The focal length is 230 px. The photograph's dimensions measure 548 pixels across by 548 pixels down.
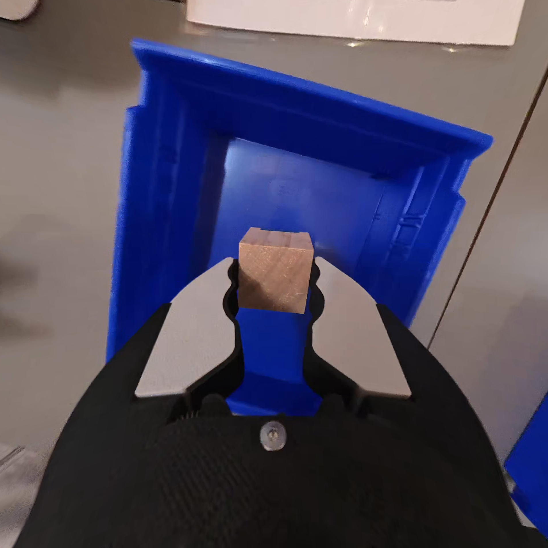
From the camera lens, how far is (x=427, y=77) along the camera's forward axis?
0.689 feet

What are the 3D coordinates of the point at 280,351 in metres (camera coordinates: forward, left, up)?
(0.291, -0.008, -0.098)

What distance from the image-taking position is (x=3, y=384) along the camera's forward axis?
0.33m

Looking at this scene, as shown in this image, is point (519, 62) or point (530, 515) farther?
point (530, 515)

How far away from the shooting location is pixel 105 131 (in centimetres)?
23.6

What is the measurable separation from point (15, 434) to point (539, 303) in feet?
2.45

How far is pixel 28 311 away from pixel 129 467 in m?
0.38

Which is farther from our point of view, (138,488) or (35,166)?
(35,166)

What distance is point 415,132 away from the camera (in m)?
0.14

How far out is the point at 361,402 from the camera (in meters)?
0.06

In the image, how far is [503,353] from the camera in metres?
0.30

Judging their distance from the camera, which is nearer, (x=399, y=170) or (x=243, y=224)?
(x=399, y=170)

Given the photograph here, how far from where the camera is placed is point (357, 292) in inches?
3.90

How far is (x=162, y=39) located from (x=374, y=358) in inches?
12.26

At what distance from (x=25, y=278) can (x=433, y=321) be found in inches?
19.82

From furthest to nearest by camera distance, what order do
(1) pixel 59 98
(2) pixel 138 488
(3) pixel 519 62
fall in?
(1) pixel 59 98 > (3) pixel 519 62 > (2) pixel 138 488

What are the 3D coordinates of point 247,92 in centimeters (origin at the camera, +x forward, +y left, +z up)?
(14.8, 1.6, 11.6)

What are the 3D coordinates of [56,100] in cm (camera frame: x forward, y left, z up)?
(23.1, 21.6, 17.3)

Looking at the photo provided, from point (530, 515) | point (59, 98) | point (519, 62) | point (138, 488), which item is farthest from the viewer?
point (530, 515)

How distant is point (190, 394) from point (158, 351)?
19mm

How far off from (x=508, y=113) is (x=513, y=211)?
0.317ft

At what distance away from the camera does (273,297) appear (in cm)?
12.8

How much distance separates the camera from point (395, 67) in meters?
0.21
